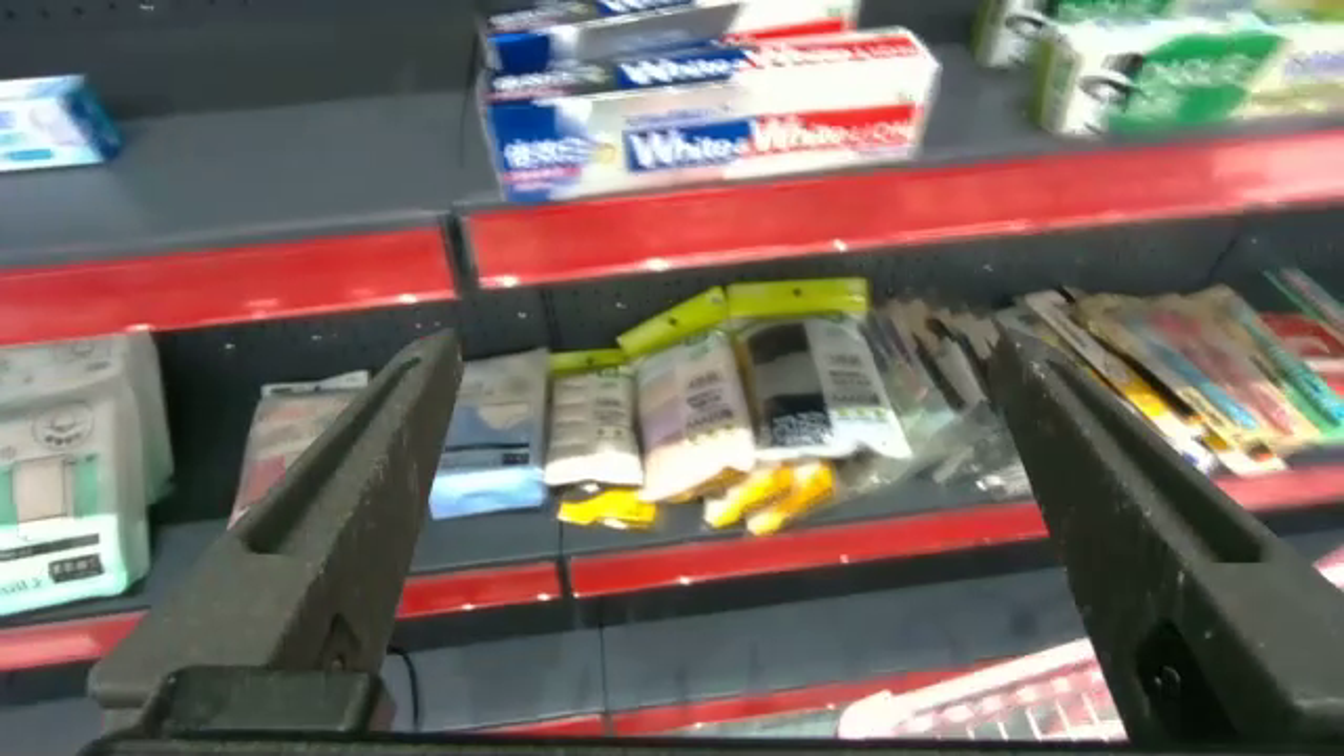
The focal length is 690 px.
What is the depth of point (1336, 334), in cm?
84.4
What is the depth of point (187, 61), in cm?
50.5
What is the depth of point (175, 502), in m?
0.73
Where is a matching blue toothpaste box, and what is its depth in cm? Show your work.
Position in the image: (57, 133)
Opposite edges: (54, 78), (61, 166)
Apparent size = sqrt((61 - 54)^2 + (166 - 78)^2) = 88 px
Actual size: about 4.9 cm
Distance from the camera = focal length * actual size / apparent size = 690 * 4.9 / 88 = 38.4 cm
